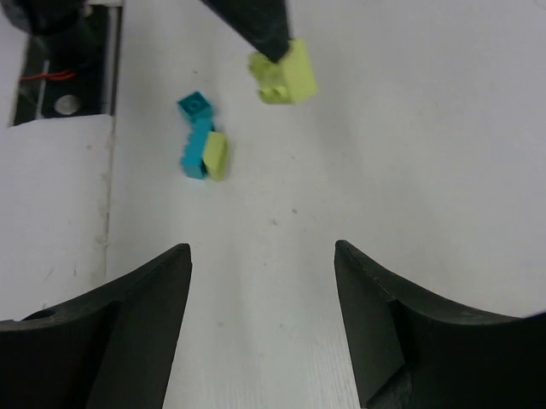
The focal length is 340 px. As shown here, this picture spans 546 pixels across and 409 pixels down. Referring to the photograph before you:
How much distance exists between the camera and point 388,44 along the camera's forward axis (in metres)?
0.492

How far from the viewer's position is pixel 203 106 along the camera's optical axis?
0.413 metres

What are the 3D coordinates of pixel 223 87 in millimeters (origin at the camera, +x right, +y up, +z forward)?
(-67, 159, 446)

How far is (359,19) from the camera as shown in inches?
20.08

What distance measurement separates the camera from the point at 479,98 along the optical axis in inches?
18.08

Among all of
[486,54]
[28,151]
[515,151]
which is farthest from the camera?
[486,54]

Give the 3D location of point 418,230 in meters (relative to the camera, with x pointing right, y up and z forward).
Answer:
(0.162, -0.027, 0.379)

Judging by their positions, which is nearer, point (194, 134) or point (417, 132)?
point (194, 134)

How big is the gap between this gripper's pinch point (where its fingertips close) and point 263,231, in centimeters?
22.1

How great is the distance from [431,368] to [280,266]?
30.0 cm

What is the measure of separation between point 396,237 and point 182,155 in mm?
265

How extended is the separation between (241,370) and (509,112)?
46.9 centimetres

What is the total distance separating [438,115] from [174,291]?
43.7cm

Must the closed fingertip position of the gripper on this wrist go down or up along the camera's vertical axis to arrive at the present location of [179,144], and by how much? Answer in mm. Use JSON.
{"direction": "up", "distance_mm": 95}

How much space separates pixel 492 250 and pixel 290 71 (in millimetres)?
324

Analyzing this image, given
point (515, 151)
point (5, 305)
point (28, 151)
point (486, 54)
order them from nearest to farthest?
point (5, 305) → point (28, 151) → point (515, 151) → point (486, 54)

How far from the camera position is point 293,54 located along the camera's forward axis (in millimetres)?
185

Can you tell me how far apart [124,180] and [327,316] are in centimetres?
27.0

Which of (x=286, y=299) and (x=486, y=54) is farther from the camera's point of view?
(x=486, y=54)

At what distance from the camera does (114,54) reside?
0.460 m

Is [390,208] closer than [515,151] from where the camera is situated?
Yes

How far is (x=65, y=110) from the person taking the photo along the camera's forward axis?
0.419 meters

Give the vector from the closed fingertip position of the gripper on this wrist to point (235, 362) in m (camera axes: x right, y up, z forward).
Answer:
(-0.032, -0.128, 0.169)

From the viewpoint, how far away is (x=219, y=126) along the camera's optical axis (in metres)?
0.421

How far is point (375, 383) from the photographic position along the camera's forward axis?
92 millimetres

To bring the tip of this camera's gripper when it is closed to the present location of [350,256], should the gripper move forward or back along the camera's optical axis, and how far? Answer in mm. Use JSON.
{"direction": "back", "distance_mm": 28}

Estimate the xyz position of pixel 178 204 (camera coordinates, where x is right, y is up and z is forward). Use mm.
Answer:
(-107, 3, 378)
